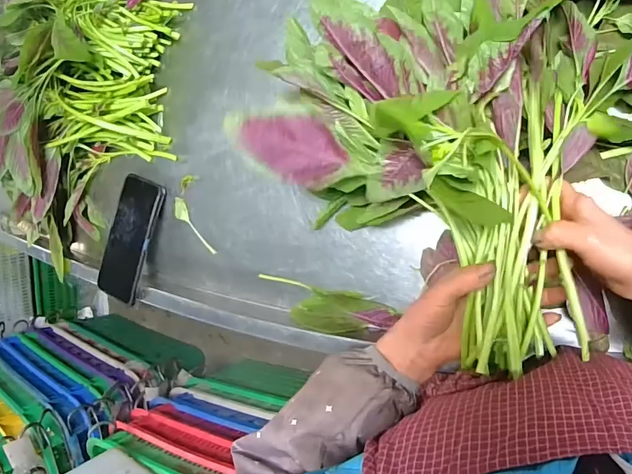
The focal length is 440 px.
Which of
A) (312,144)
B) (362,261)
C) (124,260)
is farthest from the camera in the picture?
(124,260)

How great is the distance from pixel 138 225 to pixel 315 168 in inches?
12.49

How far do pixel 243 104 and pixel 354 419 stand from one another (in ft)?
1.208

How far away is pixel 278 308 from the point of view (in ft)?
1.668

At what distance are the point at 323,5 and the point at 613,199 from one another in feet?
1.110

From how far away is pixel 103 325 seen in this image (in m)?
1.572

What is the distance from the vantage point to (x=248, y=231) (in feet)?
1.713

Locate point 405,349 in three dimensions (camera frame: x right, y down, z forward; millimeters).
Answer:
(71, 95, 354)

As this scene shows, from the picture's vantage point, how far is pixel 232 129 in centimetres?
35.2

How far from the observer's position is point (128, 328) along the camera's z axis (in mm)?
1576

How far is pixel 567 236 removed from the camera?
0.279m

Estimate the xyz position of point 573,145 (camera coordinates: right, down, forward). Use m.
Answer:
(0.203, -0.071, 0.301)

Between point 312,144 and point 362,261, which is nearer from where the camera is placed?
point 312,144

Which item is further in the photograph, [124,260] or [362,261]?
[124,260]

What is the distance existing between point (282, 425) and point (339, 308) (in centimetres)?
16.7

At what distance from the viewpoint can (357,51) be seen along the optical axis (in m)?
0.338

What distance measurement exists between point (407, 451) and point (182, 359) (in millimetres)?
1311

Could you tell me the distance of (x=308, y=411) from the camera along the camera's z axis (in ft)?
1.081

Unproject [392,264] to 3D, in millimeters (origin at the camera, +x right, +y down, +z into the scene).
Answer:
(80, 29, 457)

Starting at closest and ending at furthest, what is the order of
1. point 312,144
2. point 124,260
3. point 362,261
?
point 312,144, point 362,261, point 124,260

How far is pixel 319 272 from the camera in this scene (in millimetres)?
496

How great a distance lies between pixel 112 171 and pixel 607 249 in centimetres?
63.4
